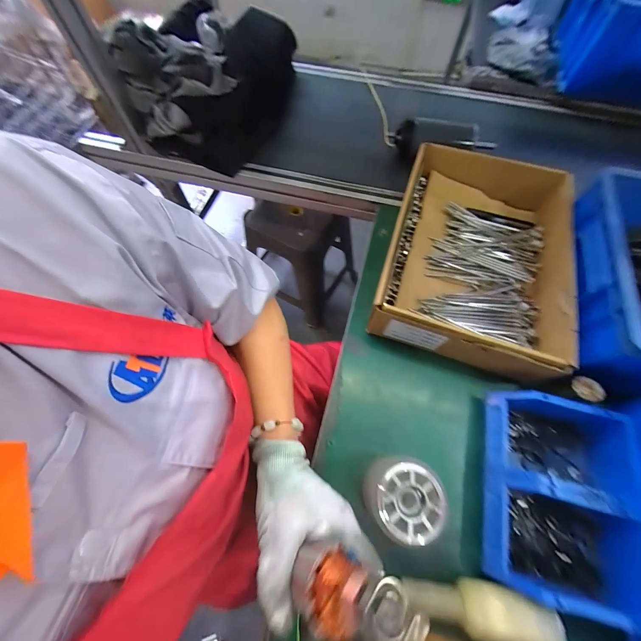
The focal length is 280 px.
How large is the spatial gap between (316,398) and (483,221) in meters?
0.443

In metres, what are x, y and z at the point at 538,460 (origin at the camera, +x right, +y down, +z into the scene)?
(0.308, 0.198, 0.401)

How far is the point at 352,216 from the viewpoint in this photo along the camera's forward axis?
25.93 inches

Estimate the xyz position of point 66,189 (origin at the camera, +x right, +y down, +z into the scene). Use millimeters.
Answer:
(-136, -70, 152)

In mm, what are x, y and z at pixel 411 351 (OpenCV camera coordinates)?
(151, 52, 470)

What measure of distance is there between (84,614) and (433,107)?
1.181m

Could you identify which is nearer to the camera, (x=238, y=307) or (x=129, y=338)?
(x=129, y=338)

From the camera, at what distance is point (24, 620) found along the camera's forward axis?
141 millimetres

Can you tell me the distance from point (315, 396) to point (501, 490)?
0.931 ft

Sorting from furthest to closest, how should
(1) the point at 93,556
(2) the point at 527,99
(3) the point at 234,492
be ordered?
1. (2) the point at 527,99
2. (3) the point at 234,492
3. (1) the point at 93,556

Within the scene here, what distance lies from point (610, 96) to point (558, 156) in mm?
166

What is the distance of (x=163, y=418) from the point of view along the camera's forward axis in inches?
7.38

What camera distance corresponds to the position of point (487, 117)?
882 mm

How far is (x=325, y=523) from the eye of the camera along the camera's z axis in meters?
0.224

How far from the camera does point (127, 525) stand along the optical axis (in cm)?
17.9

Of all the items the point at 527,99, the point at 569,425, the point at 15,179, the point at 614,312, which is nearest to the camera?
the point at 15,179

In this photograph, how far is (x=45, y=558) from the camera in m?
0.141

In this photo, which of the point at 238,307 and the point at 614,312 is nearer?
the point at 238,307

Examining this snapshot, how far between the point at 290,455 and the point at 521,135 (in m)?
1.195

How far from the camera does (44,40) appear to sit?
1.086 metres

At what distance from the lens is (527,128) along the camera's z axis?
90.1cm

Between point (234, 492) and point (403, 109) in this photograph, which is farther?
point (403, 109)

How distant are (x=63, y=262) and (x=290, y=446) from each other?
0.214 m
